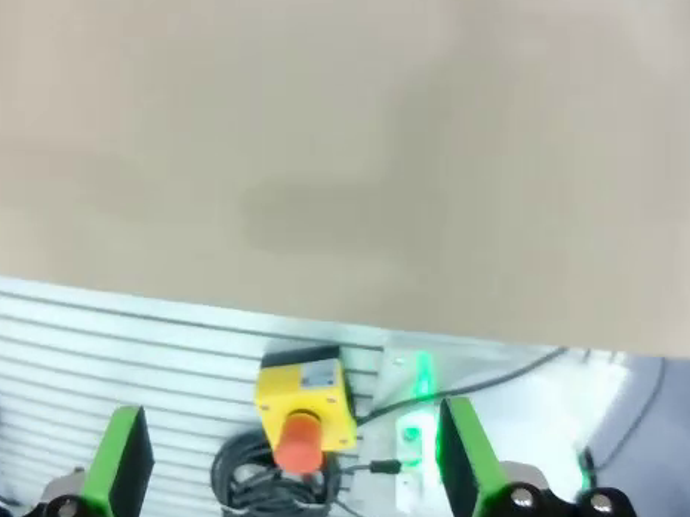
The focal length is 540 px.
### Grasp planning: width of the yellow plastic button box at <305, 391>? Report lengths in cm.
about 7.8 centimeters

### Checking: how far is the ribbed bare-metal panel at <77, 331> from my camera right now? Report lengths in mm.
about 496 millimeters

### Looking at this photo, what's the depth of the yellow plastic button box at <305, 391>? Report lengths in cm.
about 42.9 centimeters

